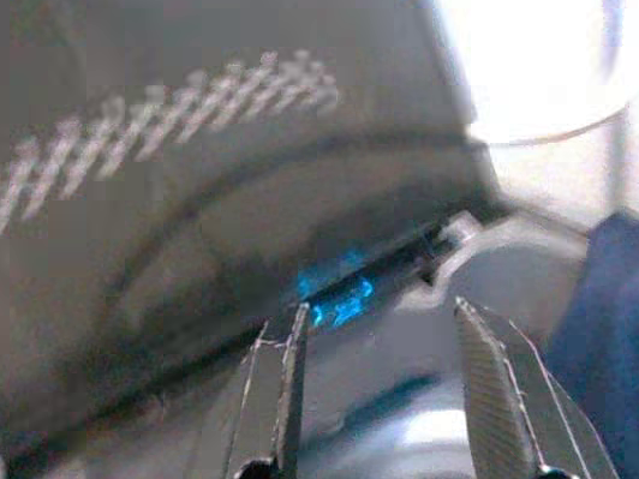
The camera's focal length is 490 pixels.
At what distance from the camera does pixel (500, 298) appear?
316 millimeters
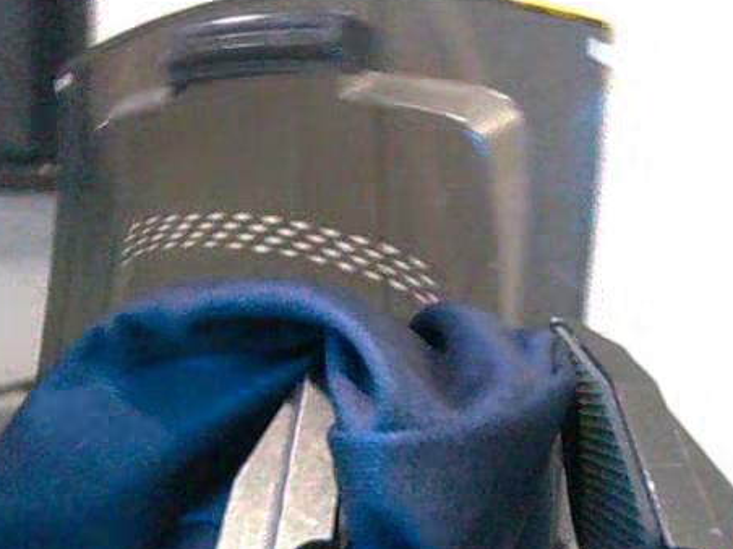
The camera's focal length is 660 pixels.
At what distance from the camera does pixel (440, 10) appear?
367 millimeters
